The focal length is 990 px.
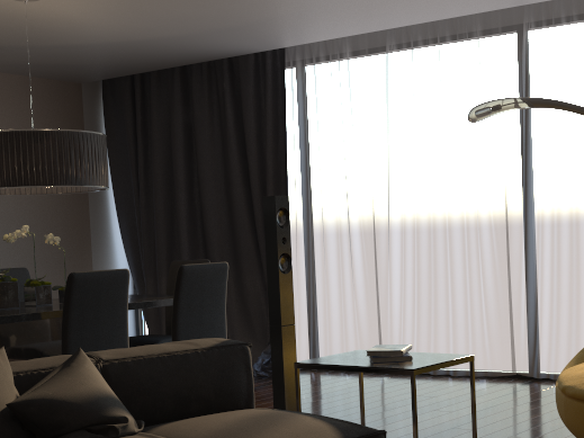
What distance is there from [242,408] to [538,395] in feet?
9.33

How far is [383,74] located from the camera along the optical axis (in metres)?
7.56

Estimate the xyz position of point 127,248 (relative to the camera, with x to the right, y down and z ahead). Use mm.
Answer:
(-1465, 268, 8963)

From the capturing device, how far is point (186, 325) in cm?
533

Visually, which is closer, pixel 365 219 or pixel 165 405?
pixel 165 405

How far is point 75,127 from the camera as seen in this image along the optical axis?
873 cm

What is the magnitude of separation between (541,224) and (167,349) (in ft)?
12.1

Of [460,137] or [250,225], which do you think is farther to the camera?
[250,225]

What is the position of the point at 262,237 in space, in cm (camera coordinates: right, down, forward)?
(-23, 15, 803)

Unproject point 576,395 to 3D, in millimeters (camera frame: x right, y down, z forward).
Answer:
(1229, 762, 4175)

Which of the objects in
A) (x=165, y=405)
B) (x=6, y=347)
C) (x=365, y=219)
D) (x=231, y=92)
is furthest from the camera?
(x=231, y=92)

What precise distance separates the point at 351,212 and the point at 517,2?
6.99ft

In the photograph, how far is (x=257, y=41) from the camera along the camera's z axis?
23.7 feet

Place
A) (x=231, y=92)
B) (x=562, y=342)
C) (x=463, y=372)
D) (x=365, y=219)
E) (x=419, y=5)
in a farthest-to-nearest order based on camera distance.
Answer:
(x=231, y=92) → (x=365, y=219) → (x=463, y=372) → (x=562, y=342) → (x=419, y=5)

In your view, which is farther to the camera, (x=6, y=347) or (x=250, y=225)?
(x=250, y=225)

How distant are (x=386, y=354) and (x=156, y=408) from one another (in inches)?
36.8

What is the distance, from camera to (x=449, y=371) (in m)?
7.27

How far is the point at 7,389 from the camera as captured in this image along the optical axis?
329 centimetres

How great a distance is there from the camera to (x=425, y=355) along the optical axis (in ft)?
13.4

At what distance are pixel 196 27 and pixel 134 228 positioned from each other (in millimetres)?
2714

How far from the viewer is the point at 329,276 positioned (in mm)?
7809

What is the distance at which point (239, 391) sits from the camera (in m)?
4.00

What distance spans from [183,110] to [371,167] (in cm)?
179
